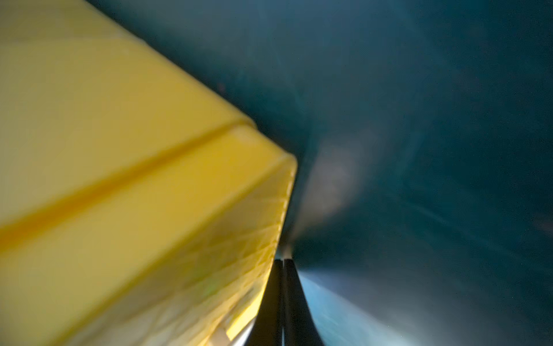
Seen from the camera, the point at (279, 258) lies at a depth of 94 mm.
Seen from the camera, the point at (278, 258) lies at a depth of 94 mm.
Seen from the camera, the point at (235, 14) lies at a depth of 49 mm.
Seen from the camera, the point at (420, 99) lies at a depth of 41 mm.
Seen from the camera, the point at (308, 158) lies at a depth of 61 mm.
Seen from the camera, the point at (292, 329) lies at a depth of 63 mm.
